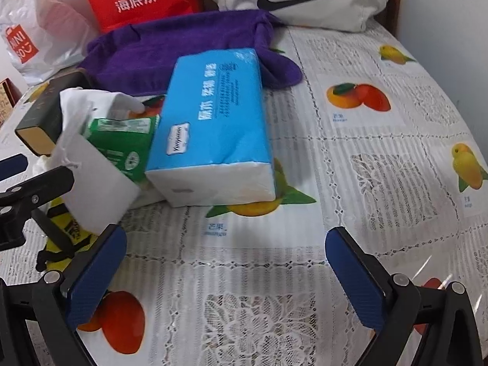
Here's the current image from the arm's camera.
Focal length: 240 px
> If the wrist rolled 180 degrees so the camera is upside down, would the green packet at [124, 140] show up to the left or right of the blue tissue pack? Answer in JSON.
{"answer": "right"}
> Numbering the items starting from the image's right edge, which gets number 1, the green packet at [124, 140] or the blue tissue pack? Answer in JSON.
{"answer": "the blue tissue pack"}
